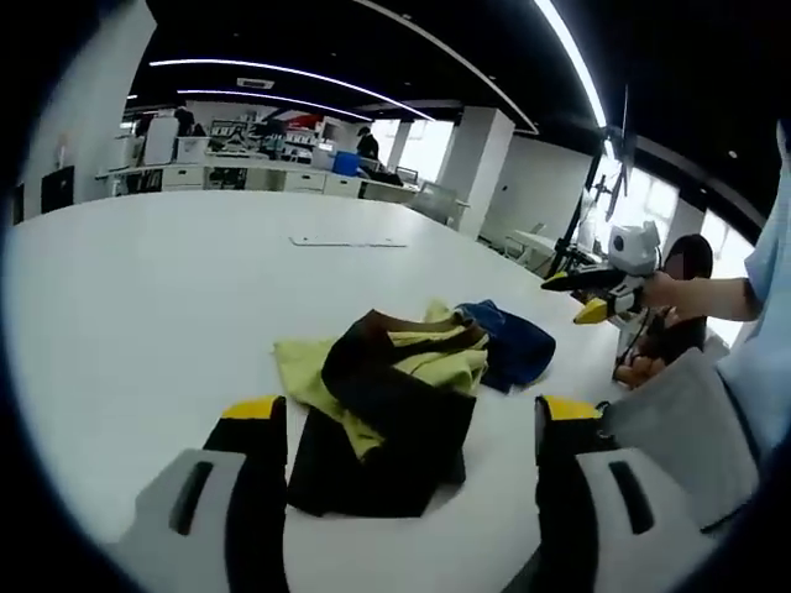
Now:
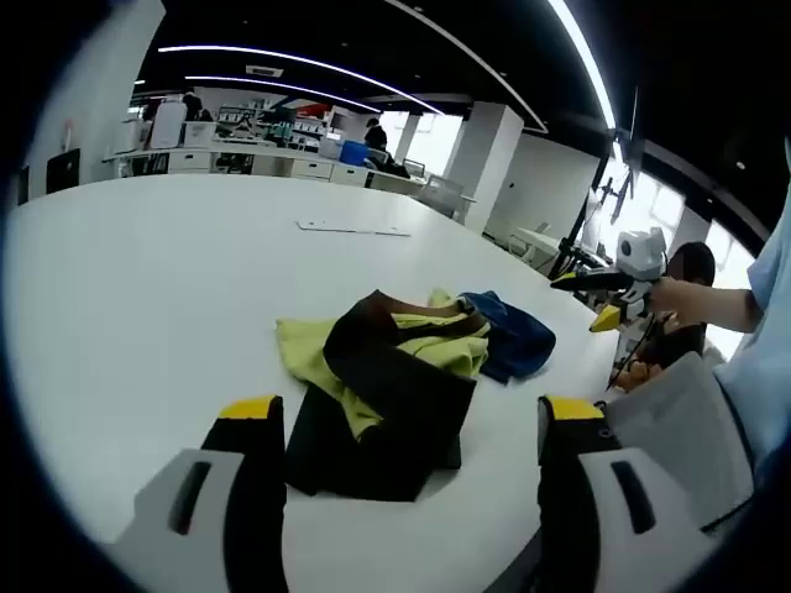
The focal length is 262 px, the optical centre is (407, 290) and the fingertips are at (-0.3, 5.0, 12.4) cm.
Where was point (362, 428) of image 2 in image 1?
[365, 449]
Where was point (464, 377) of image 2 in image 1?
[464, 393]
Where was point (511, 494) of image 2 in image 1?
[515, 504]
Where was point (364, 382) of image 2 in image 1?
[364, 404]
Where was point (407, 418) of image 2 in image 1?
[408, 437]
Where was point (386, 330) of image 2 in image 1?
[382, 352]
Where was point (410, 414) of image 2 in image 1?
[412, 433]
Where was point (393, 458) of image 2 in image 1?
[397, 477]
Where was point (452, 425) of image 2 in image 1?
[455, 442]
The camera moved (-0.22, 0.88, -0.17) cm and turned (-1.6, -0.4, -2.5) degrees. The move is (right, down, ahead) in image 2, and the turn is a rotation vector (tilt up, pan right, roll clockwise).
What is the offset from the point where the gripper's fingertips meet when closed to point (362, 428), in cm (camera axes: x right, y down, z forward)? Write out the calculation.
Same point in image 1: (365, 449)
Lens distortion: too large to triangulate
Depth ≈ 16.2 cm
Right of the camera ≈ -3.1 cm
Down from the camera ≈ 9.6 cm
Offset = (right, down, depth) − fingertips = (-3.1, 9.6, 16.2) − (-0.3, 5.0, 12.4) = (-2.8, 4.6, 3.8) cm
If I closed now, would that point be between the fingertips? no
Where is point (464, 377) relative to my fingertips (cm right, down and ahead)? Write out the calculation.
Same point in image 1: (464, 393)
Lens distortion: too large to triangulate
Depth ≈ 16.2 cm
Right of the camera ≈ 3.7 cm
Down from the camera ≈ 5.7 cm
Offset = (right, down, depth) − fingertips = (3.7, 5.7, 16.2) − (-0.3, 5.0, 12.4) = (4.0, 0.7, 3.8) cm
If I closed now, would that point be between the fingertips? no
